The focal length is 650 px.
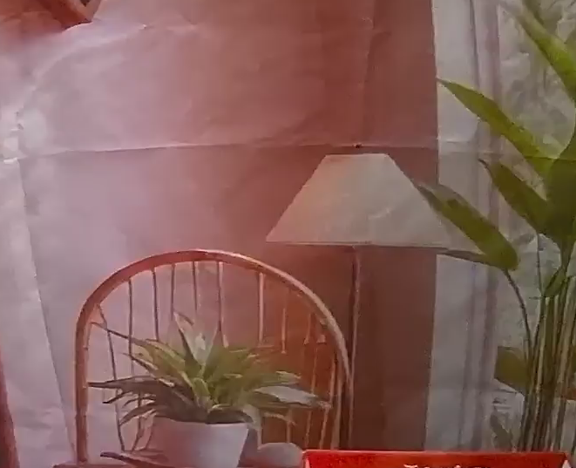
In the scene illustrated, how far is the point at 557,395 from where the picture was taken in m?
0.82

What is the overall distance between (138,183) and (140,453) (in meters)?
0.40

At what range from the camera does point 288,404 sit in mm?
868

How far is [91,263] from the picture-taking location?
0.85m

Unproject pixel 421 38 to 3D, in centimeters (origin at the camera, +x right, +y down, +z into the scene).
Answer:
(16.6, -24.5, 77.3)

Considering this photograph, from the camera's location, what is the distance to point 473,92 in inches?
30.66

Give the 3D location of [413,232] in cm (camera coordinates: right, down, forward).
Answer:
(15.8, -0.5, 81.5)

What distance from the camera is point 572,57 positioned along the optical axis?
75.5 cm

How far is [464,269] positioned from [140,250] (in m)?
0.42

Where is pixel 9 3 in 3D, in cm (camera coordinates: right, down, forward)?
(-36.8, -33.3, 80.2)

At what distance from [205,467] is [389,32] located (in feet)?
2.12

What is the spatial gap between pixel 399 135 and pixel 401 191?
0.07 meters

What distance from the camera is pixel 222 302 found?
851 mm

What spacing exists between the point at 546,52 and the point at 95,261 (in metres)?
0.65

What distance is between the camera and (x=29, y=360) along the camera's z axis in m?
0.89

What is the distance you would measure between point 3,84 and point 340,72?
450 mm

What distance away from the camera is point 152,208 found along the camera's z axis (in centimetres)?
83.6

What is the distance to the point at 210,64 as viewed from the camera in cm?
79.9
